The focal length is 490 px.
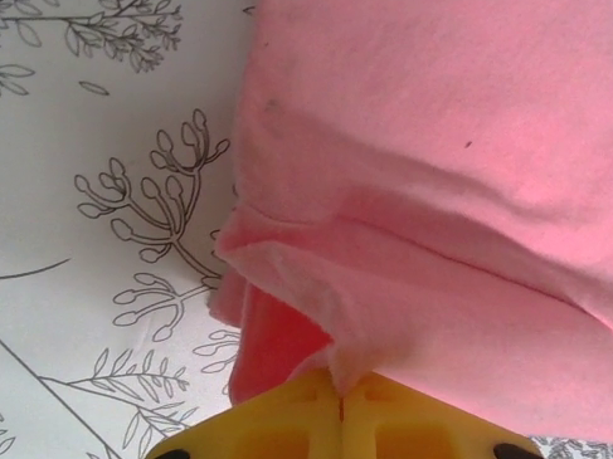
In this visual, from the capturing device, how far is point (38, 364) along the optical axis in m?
0.114

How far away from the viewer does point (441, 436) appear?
0.070 m

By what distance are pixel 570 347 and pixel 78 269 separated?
139mm

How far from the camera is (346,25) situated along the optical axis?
4.43 inches

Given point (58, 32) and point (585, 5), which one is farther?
point (585, 5)

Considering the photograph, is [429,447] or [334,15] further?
[334,15]

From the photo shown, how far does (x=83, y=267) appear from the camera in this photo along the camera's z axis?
11.2 cm

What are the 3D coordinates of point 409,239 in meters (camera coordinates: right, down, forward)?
(0.028, 0.003, 0.132)

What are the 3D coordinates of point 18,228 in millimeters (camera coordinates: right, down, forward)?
(-61, 0, 106)

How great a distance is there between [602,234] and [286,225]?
0.346ft

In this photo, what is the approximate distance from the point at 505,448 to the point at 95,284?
0.298 feet

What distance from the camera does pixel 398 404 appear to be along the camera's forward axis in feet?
0.250

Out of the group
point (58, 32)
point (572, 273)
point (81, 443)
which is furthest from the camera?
point (572, 273)

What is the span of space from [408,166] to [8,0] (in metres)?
0.094

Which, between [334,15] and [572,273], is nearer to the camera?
[334,15]

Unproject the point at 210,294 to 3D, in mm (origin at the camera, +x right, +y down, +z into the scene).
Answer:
(-23, 16, 122)

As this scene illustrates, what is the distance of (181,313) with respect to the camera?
0.121 m

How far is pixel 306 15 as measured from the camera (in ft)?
0.361

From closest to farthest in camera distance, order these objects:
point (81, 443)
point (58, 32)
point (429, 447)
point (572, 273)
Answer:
point (429, 447) → point (58, 32) → point (81, 443) → point (572, 273)

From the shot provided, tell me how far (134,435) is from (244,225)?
0.060 m

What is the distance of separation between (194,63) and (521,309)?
0.112 m

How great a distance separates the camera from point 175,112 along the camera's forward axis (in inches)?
4.31

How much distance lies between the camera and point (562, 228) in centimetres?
14.7
